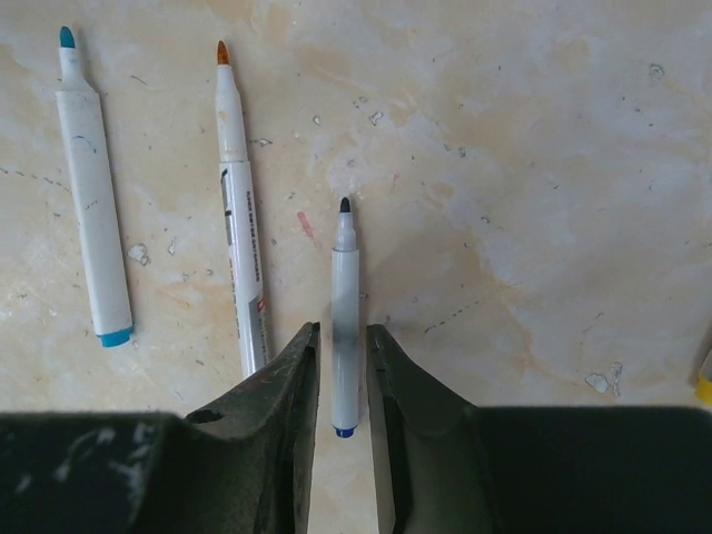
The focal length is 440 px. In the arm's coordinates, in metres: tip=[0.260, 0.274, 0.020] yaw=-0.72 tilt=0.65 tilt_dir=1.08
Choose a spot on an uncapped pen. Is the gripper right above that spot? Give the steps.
Uncapped pen: pixel (346, 278)
Going straight down, the gripper lands at: (345, 328)
Offset right in the picture ≈ 0.000 m
Offset up in the picture ≈ 0.018 m
Picture right, in the arm's axes = (cos(yaw), sin(yaw)) = (cos(-0.72), sin(-0.72)) = (0.752, -0.659)
Picture up, in the arm's axes = (-sin(yaw), cos(yaw)) = (0.659, 0.752)
Move = offset right · picture right + offset up · picture up = 0.000 · (0.752, -0.659) + 0.018 · (0.659, 0.752) = (0.012, 0.014) m
Goal = tip + move = (0.260, 0.274) + (0.012, 0.014) = (0.272, 0.288) m
Length of the move = √(0.012² + 0.014²) = 0.018 m
Lined up (within 0.02 m)? 0.018 < 0.02, so yes
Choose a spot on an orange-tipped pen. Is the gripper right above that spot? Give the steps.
Orange-tipped pen: pixel (239, 223)
Going straight down, the gripper lands at: (345, 328)
Offset right in the picture ≈ -0.035 m
Offset up in the picture ≈ 0.036 m
Picture right, in the arm's axes = (cos(yaw), sin(yaw)) = (cos(-0.72), sin(-0.72)) = (0.752, -0.659)
Picture up, in the arm's axes = (-sin(yaw), cos(yaw)) = (0.659, 0.752)
Move = offset right · picture right + offset up · picture up = -0.035 · (0.752, -0.659) + 0.036 · (0.659, 0.752) = (-0.003, 0.050) m
Goal = tip + move = (0.260, 0.274) + (-0.003, 0.050) = (0.257, 0.324) m
Length of the move = √((-0.003)² + 0.050²) = 0.050 m
Lined up (within 0.02 m)? 0.050 ≥ 0.02, so no
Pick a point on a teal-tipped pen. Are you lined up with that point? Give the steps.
Teal-tipped pen: pixel (89, 189)
Going straight down, the gripper lands at: (345, 328)
Offset right in the picture ≈ -0.090 m
Offset up in the picture ≈ 0.046 m
Picture right, in the arm's axes = (cos(yaw), sin(yaw)) = (cos(-0.72), sin(-0.72)) = (0.752, -0.659)
Picture up, in the arm's axes = (-sin(yaw), cos(yaw)) = (0.659, 0.752)
Move = offset right · picture right + offset up · picture up = -0.090 · (0.752, -0.659) + 0.046 · (0.659, 0.752) = (-0.037, 0.094) m
Goal = tip + move = (0.260, 0.274) + (-0.037, 0.094) = (0.223, 0.368) m
Length of the move = √((-0.037)² + 0.094²) = 0.101 m
Lined up (within 0.02 m)? 0.101 ≥ 0.02, so no
